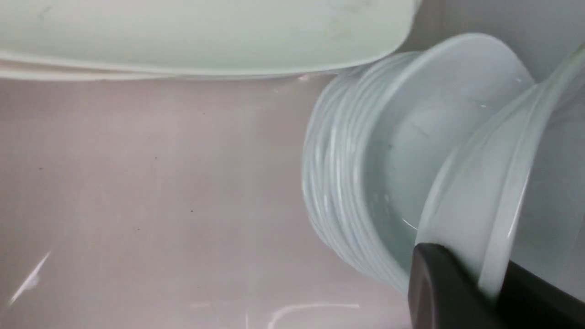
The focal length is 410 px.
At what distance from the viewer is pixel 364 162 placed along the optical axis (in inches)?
7.54

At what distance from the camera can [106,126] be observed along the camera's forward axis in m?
0.230

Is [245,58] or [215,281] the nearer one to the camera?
[245,58]

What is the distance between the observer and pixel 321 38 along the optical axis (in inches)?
7.21

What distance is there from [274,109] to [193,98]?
5.1 centimetres

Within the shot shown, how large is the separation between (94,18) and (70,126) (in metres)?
0.090

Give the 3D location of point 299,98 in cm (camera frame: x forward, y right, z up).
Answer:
(27.0, 0.3, 4.7)

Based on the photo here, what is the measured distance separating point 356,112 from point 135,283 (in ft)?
0.522

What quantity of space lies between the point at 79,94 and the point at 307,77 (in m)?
0.135

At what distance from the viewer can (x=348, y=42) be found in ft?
0.607

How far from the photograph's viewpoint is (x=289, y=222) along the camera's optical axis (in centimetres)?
27.2

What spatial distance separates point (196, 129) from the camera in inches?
9.75

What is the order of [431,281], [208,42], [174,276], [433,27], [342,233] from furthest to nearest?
[433,27], [174,276], [342,233], [208,42], [431,281]

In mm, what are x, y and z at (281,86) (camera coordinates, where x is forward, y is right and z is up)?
(265, -9, 54)

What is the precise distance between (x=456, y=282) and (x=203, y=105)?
0.623ft

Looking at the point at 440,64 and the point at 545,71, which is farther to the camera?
the point at 545,71

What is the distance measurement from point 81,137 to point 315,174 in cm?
12.9

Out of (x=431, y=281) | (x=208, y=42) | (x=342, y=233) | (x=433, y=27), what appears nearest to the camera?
(x=431, y=281)

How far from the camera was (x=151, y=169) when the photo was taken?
240 millimetres

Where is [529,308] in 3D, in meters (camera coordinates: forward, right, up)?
(0.087, 0.049, -0.029)

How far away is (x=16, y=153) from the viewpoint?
215 mm

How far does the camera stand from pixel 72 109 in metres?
0.224

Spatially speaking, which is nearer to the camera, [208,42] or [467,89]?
[208,42]
